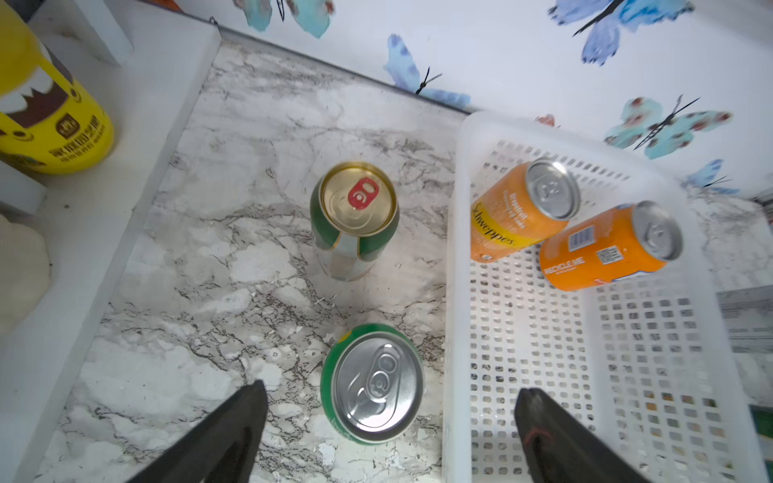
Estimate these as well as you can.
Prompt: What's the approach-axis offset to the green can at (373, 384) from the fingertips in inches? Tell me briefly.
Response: 1.6 in.

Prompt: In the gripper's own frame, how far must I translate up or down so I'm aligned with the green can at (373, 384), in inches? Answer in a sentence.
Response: You'd move 1.8 in down.

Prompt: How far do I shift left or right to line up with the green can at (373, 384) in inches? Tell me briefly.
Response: Roughly 0.4 in to the left.

